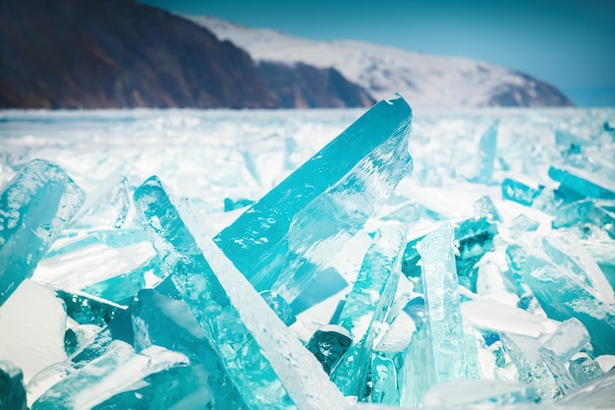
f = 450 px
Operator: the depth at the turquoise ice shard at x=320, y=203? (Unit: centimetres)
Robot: 177.0 centimetres.
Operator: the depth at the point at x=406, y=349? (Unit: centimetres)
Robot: 174.9 centimetres.
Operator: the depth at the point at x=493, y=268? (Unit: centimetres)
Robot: 186.0 centimetres.
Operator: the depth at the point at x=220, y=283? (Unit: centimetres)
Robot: 172.4 centimetres.
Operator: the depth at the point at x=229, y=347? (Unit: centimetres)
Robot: 172.0 centimetres.
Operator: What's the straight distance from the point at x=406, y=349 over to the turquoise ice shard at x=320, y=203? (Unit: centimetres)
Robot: 65.2 centimetres.
